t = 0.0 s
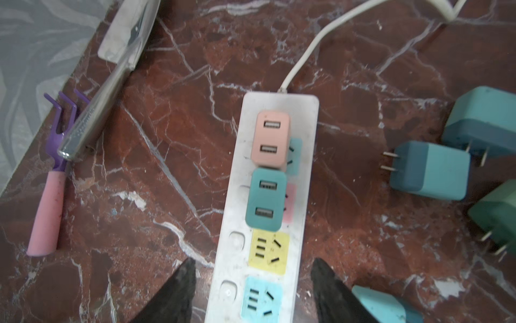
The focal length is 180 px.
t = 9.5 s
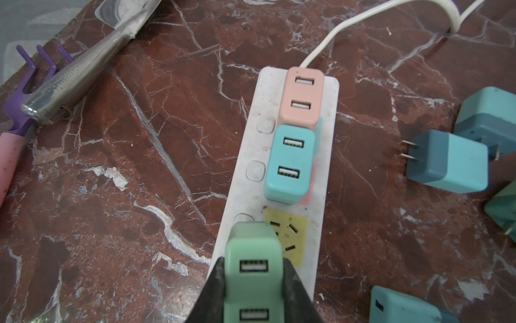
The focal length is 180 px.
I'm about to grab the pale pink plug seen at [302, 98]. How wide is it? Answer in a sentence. From the image, the width of the pale pink plug seen at [302, 98] is estimated at 26mm.
